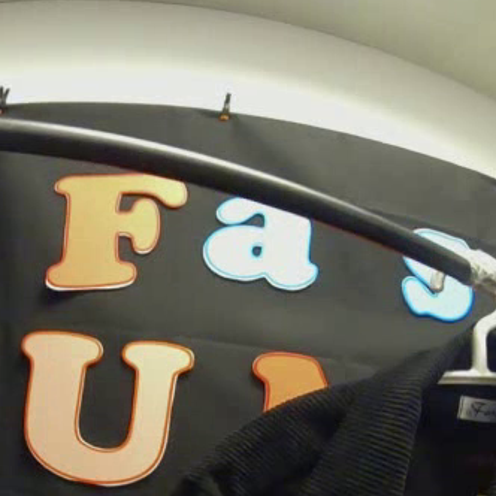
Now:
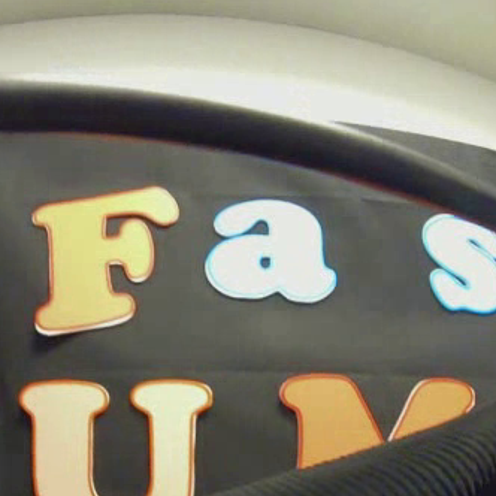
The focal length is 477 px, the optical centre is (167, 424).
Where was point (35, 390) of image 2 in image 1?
[37, 338]
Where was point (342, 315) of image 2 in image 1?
[318, 305]
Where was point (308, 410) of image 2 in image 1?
[276, 382]
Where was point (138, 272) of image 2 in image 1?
[143, 245]
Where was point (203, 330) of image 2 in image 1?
[194, 303]
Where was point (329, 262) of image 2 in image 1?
[313, 257]
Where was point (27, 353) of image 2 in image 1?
[33, 305]
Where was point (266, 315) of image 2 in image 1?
[251, 297]
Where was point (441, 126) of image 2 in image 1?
[447, 149]
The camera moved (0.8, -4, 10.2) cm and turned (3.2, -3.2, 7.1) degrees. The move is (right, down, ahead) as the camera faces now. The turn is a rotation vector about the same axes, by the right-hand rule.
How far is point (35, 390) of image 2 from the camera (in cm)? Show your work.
In image 1: (37, 338)
Lens distortion: too large to triangulate
Estimated depth ≈ 81.2 cm
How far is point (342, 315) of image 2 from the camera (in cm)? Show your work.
In image 1: (318, 305)
Lens distortion: too large to triangulate
Estimated depth ≈ 78.8 cm
